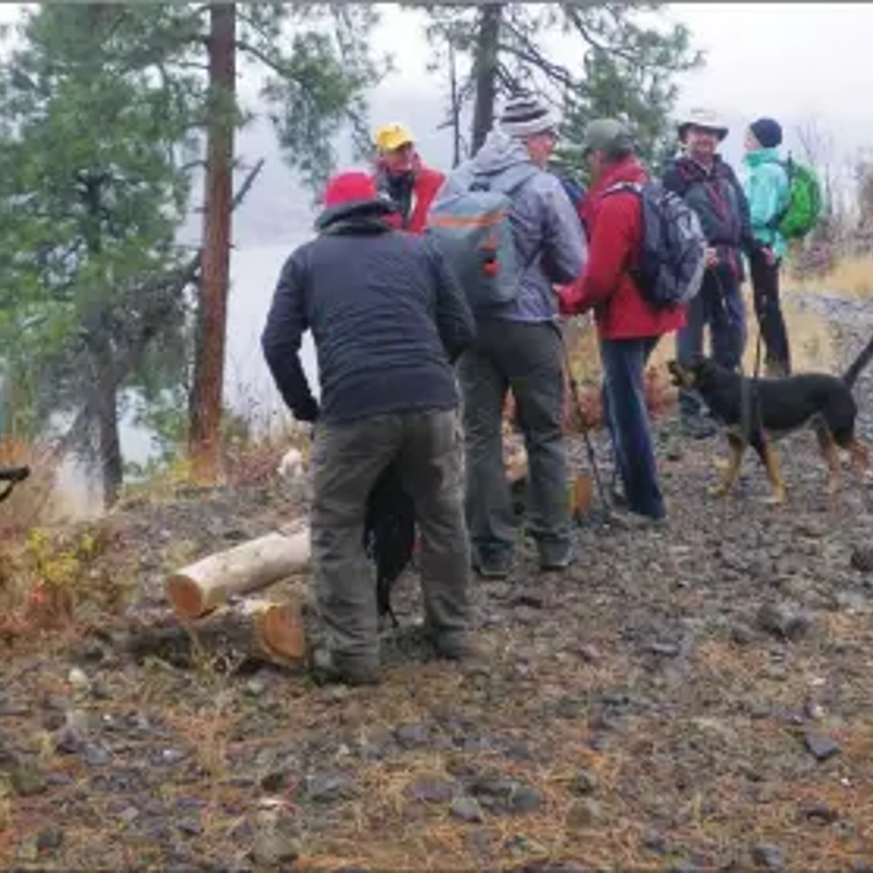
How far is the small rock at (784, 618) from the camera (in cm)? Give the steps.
Endpoints: (754, 622), (813, 622)
Real size ≈ 25.0 cm
Size in pixels = 813 - 754 = 59 px
Focal length ≈ 1320 px
Distance = focal length × real size / size in pixels = 1320 × 25.0 / 59 = 559.3 cm
